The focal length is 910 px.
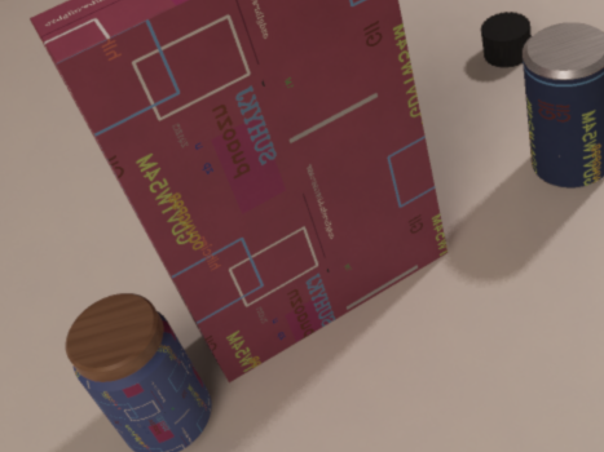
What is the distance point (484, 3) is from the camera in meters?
0.920

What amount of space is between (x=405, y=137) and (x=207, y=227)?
147 mm

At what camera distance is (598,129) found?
0.677 meters

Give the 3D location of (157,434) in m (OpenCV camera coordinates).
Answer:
(-0.097, 0.140, 0.623)

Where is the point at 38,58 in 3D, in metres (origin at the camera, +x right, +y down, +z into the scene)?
(-0.300, -0.191, 1.047)

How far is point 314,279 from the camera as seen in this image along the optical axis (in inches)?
25.77

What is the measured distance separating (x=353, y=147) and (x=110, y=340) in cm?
19.8

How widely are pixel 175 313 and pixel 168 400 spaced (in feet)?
0.453

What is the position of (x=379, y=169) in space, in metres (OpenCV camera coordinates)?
(0.053, -0.038, 0.619)

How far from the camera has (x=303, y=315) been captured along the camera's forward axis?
2.205 feet

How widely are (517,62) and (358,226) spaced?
0.976 feet

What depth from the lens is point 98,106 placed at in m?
0.491

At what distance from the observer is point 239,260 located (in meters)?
0.608

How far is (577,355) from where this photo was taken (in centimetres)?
62.1

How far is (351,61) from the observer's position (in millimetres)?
552

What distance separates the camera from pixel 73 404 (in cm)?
70.1
